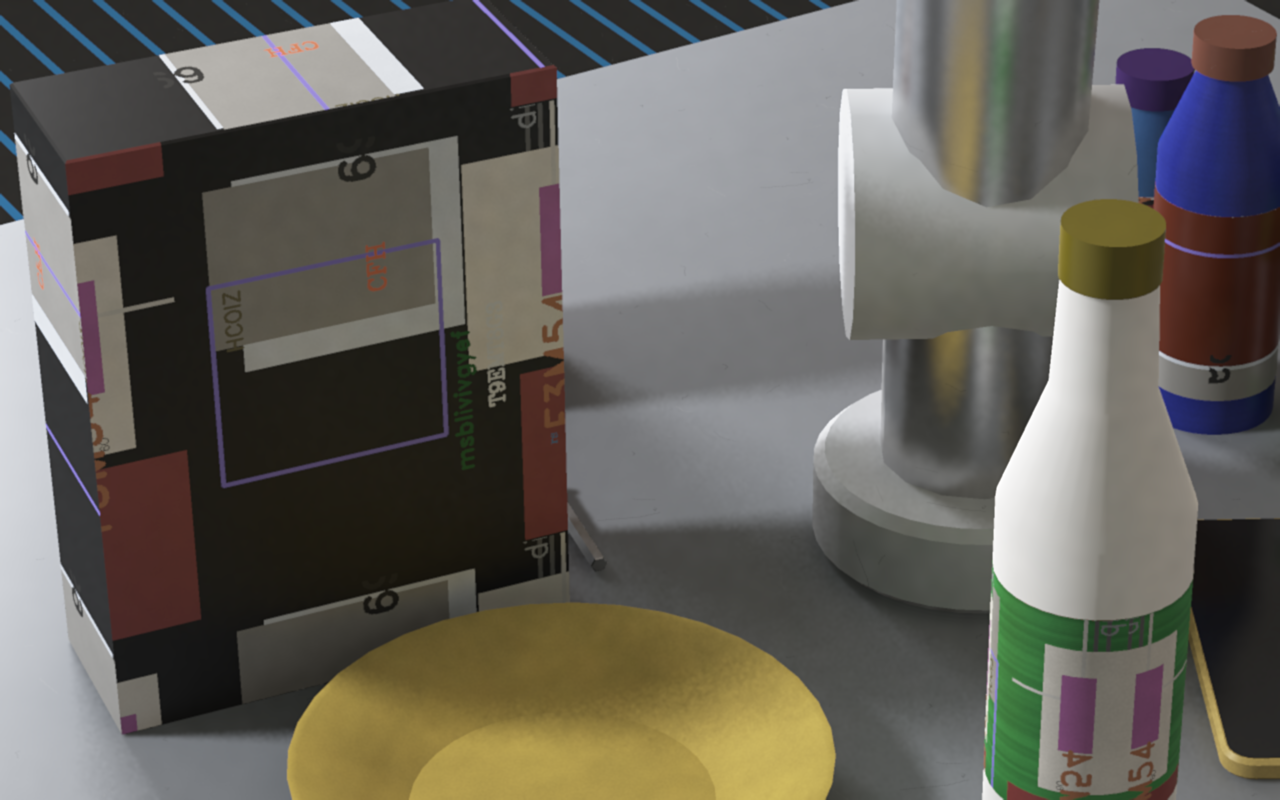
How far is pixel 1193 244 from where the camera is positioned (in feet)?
4.482

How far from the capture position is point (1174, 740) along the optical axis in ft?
3.695

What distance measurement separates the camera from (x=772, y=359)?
1.457 metres

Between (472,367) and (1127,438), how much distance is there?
0.835ft

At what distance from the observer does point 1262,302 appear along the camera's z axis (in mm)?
1379

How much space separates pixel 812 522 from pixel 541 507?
12.2 centimetres

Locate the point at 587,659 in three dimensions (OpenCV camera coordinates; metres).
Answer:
(-0.018, 0.088, 1.253)

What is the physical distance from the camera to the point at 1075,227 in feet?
3.451

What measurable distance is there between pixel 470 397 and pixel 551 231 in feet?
0.209

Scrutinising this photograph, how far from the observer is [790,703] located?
1.216 meters

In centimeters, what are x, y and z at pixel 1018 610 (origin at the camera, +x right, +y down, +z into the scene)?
(11.3, 6.3, 109.9)

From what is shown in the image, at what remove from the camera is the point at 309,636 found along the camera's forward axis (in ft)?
4.109

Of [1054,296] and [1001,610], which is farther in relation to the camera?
[1054,296]

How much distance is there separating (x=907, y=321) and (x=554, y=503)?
0.447ft

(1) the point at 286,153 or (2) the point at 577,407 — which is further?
(2) the point at 577,407

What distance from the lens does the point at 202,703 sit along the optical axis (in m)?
1.247

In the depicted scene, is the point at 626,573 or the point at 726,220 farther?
the point at 726,220
